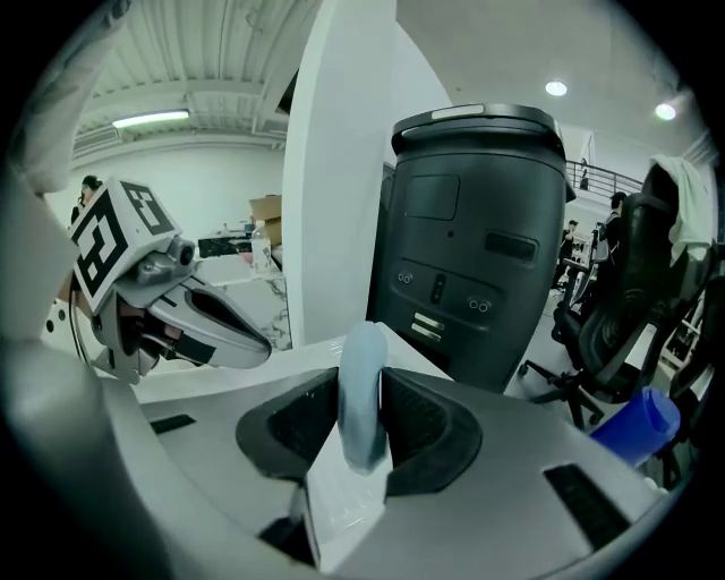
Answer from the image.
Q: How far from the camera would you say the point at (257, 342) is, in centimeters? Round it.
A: 13 cm
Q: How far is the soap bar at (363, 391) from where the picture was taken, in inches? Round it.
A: 4 in
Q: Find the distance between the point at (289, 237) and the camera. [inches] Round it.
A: 19 in
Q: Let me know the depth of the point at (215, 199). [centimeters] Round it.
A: 247 cm
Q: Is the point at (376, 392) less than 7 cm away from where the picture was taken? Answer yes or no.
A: No
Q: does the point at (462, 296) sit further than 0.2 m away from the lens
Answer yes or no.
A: Yes
